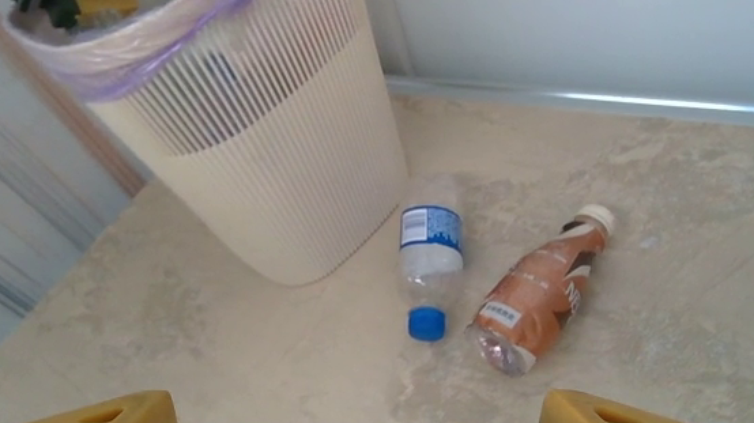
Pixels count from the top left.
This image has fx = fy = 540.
If the gripper needs to reach the brown bottle at x=517, y=324, does it go left or right from the camera's viewpoint?
[A] right
[B] left
Answer:
[A] right
To slide the blue cap at x=428, y=321 until it touches the white cap at x=599, y=212, which way, left or right, must the blue cap at x=428, y=321 be pushed as seen in the image?
[A] right
[B] left
Answer:
[A] right
If a detector's box for the white cap at x=599, y=212 landed squarely on the blue cap at x=428, y=321, is the box displaced to the right or left of where it belongs?
[A] right
[B] left
Answer:
[B] left
